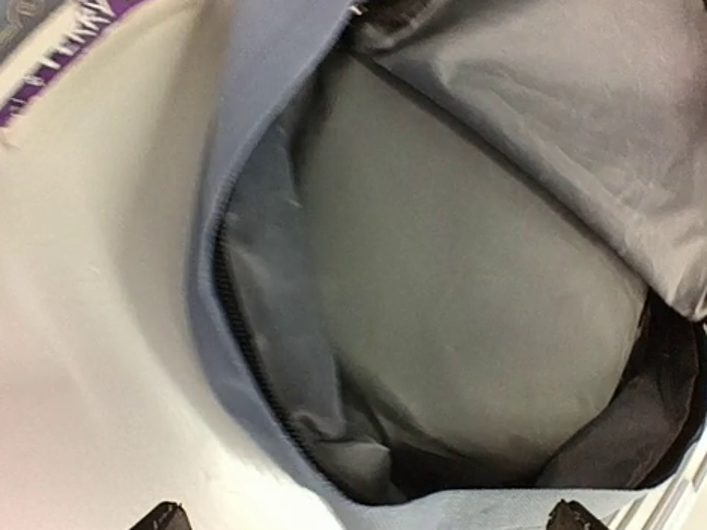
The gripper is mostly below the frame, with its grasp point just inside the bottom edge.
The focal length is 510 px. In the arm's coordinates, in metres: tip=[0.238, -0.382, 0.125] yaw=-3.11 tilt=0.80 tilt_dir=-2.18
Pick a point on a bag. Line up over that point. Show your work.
Bag: pixel (473, 109)
Going straight down, the gripper lands at: (311, 493)
Offset right in the picture ≈ 0.095 m
Offset up in the picture ≈ 0.146 m
Picture right, in the arm's axes = (cos(yaw), sin(yaw)) = (cos(-3.11), sin(-3.11)) = (-1.000, -0.032)
Picture up, in the arm's axes = (-sin(yaw), cos(yaw)) = (0.032, -1.000)
Move = offset right · picture right + offset up · picture up = 0.095 · (-1.000, -0.032) + 0.146 · (0.032, -1.000) = (-0.090, -0.149) m
New position = tip + move = (0.238, -0.382) + (-0.090, -0.149) = (0.148, -0.531) m
Length of the move = √((-0.090)² + (-0.149)²) = 0.174 m
Lined up to begin with (within 0.02 m)? 0.174 ≥ 0.02, so no
